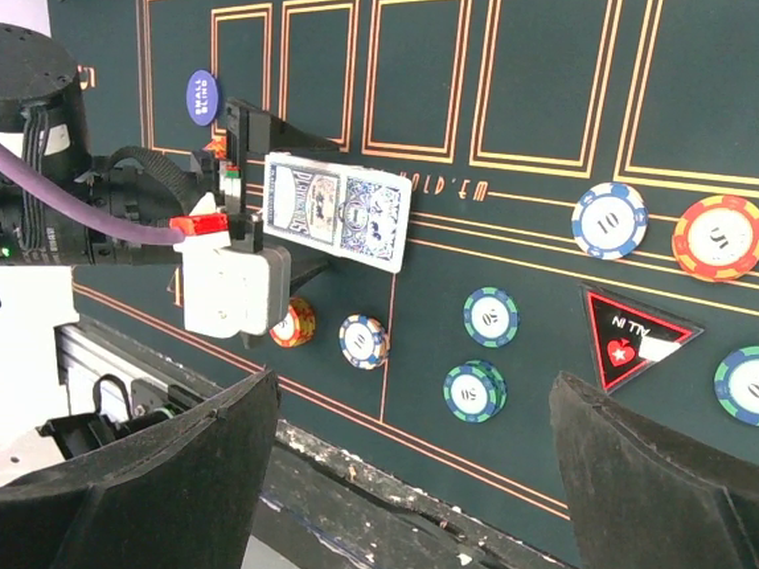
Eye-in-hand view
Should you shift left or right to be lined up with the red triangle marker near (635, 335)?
right
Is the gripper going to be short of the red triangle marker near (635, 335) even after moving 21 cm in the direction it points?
No.
